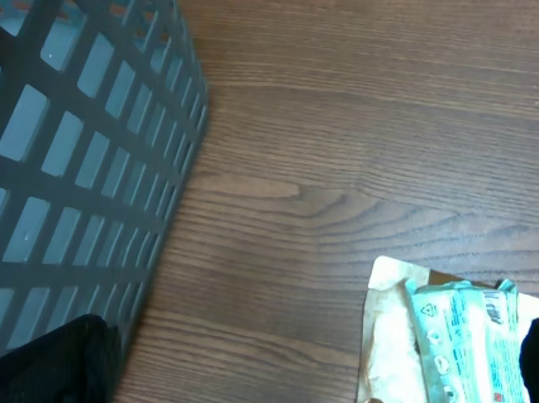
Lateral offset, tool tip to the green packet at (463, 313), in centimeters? right: 10.8 centimeters
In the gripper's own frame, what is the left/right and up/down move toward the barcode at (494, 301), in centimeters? right: 13.2 centimeters, down: 12.3 centimeters
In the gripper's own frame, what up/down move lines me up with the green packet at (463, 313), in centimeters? down: 12.7 centimeters
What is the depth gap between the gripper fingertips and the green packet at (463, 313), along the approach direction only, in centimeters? 14.9 centimeters
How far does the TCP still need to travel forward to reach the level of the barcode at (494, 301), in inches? 6.2 inches
